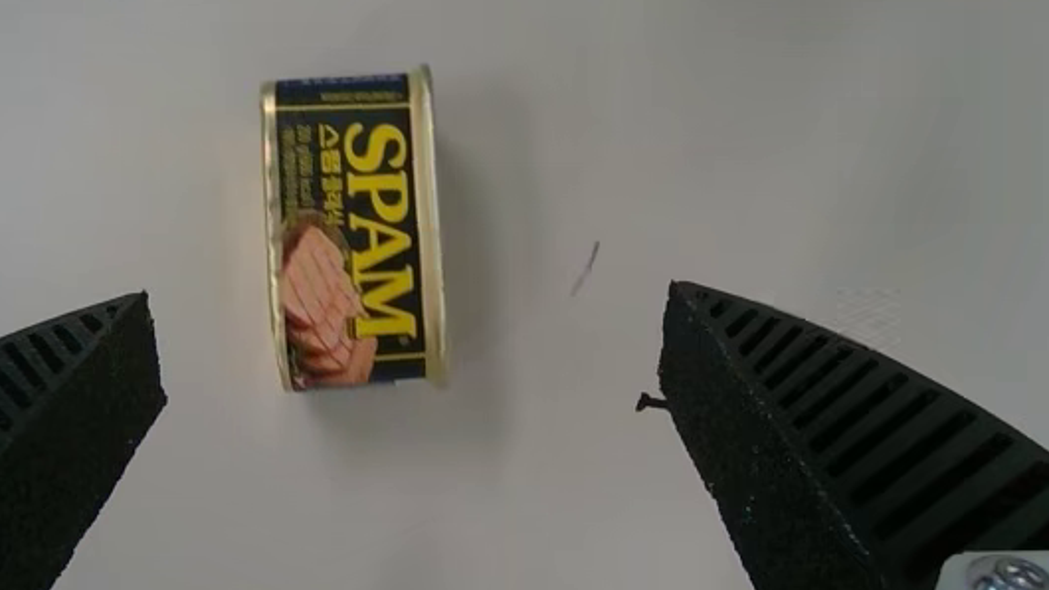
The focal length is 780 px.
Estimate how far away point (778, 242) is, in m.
0.303
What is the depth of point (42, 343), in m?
0.100
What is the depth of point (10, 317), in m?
0.262
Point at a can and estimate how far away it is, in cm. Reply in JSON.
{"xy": [349, 141], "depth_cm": 23.0}
